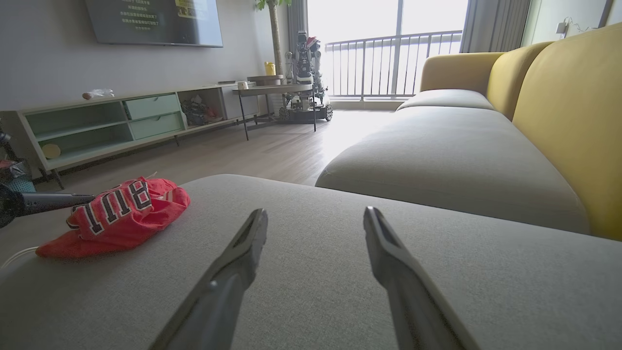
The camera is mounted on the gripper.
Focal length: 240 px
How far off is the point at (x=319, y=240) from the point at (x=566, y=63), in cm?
Around 92.3 centimeters.

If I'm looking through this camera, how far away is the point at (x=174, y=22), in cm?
I'd estimate 203.2 centimeters.

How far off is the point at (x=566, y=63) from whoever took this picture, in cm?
66.0 centimeters or so.

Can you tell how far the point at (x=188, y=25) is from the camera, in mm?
About 2138 millimeters from the camera.

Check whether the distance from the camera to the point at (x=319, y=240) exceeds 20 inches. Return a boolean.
False

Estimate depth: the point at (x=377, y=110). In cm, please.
Close to 292.8 centimeters.

